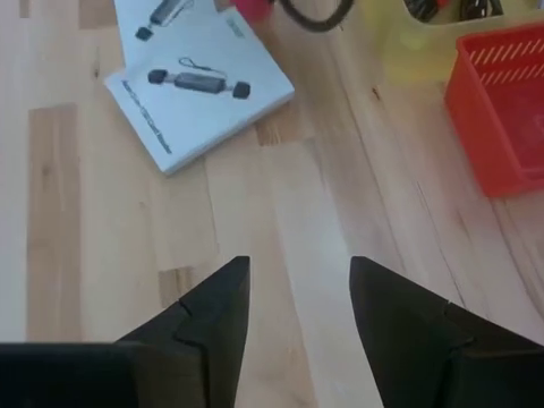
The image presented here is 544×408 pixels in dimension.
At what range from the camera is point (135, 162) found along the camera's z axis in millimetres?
279

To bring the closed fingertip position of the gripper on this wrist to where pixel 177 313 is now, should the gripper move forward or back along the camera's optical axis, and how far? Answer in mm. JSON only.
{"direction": "back", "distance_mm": 40}

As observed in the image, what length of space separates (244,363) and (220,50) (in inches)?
8.75

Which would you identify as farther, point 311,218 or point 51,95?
point 51,95

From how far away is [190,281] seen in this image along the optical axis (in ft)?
0.82

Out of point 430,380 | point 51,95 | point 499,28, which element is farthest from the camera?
point 51,95

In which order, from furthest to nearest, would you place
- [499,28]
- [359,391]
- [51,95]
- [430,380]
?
[51,95], [499,28], [359,391], [430,380]

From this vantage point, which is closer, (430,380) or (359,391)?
(430,380)

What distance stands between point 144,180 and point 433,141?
8.80 inches

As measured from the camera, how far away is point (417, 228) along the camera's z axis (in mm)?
264

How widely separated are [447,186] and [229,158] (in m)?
0.16

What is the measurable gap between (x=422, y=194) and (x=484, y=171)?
0.144 ft

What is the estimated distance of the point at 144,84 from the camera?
0.887ft

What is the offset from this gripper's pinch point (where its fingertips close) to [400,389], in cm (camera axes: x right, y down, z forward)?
(1.8, 1.9, -3.3)

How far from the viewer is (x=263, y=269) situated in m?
0.25

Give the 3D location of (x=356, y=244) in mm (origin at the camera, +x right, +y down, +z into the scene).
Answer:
(59, 28, 260)

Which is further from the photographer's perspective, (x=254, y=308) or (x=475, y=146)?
(x=475, y=146)

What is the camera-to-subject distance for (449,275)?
9.96 inches

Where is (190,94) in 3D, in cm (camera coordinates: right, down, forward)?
(-5.9, -8.0, 27.0)

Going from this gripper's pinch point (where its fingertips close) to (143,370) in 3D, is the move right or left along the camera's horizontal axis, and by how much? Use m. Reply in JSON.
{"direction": "left", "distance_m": 0.022}

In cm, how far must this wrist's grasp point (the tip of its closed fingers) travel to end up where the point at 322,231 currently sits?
15.6

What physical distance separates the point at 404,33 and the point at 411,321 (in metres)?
0.24

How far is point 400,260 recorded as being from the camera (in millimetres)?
256

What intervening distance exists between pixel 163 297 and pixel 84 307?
2.10 inches

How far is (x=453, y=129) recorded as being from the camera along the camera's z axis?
0.29m

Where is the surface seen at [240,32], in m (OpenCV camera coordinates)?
(-0.024, -0.131, 0.280)

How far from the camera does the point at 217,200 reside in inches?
10.61
